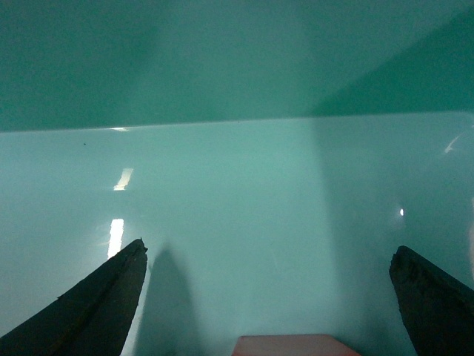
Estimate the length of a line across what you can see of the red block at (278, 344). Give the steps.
Actual span ~ 3.4 cm
Edge pixels: (235, 344), (344, 344)
Span in pixels = 344 - 235 = 109 px
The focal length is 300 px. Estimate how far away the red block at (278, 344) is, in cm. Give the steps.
Depth = focal length * actual span / span in pixels = 300 * 3.4 / 109 = 9.4 cm
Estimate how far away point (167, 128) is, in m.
0.125
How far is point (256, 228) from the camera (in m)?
0.110
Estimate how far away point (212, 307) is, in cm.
10.1
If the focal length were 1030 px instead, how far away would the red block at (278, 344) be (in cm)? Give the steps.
Depth = focal length * actual span / span in pixels = 1030 * 3.4 / 109 = 32.1 cm
